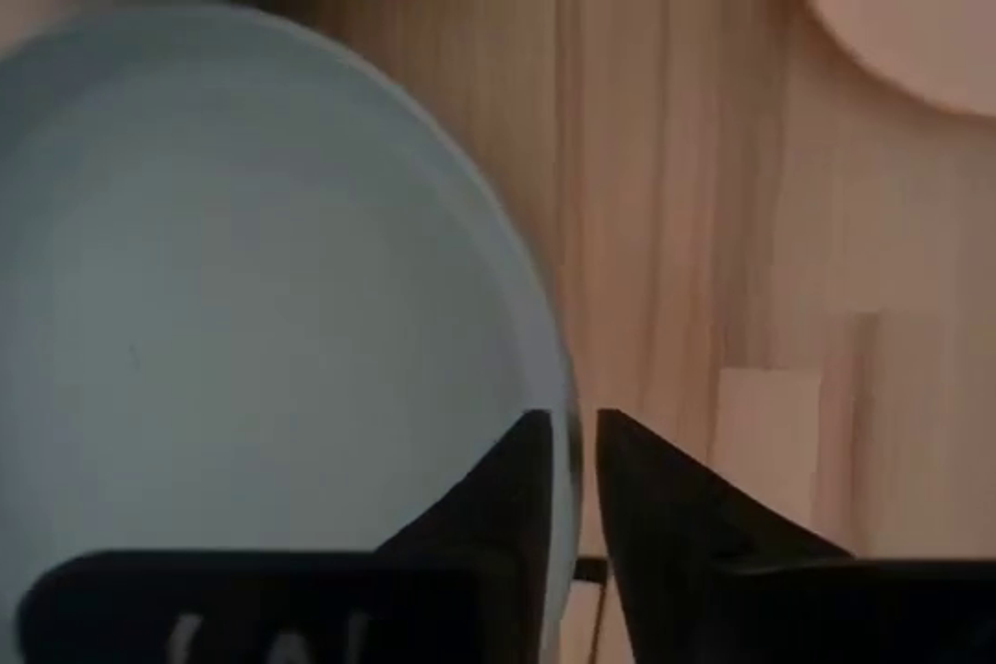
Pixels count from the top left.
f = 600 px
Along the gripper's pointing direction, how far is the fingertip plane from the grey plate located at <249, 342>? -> roughly 37 mm
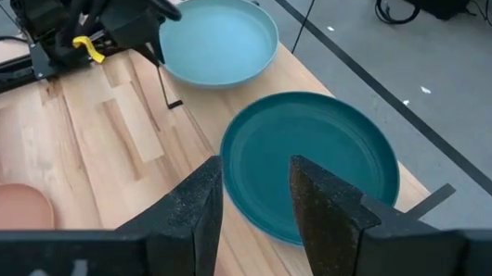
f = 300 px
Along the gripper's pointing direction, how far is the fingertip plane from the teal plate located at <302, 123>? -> roughly 258 mm
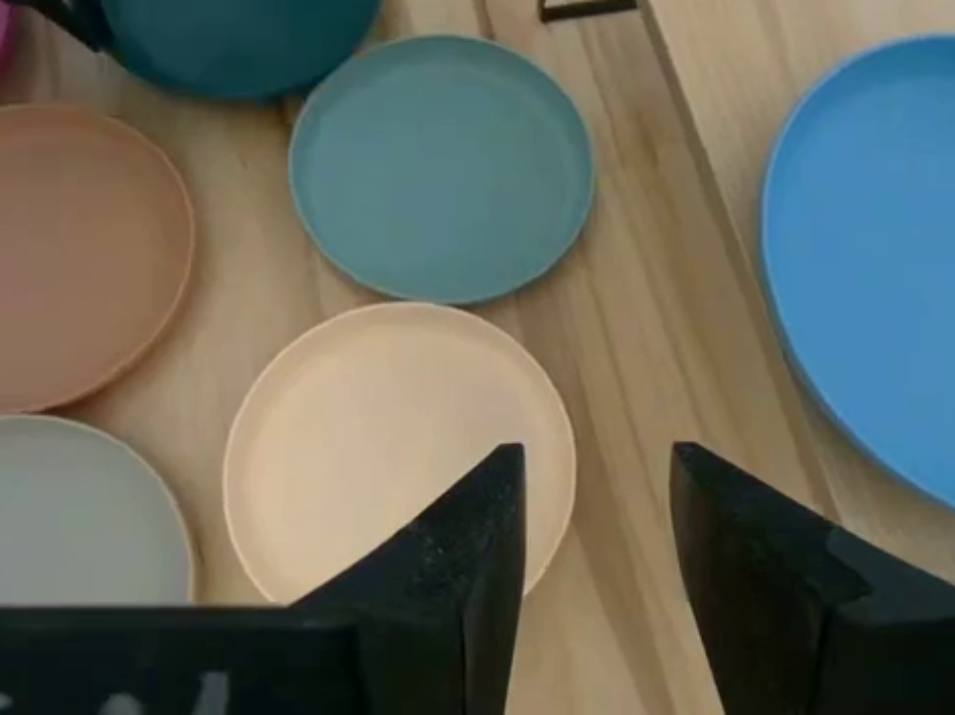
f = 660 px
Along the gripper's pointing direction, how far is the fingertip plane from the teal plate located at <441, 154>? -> roughly 352 mm
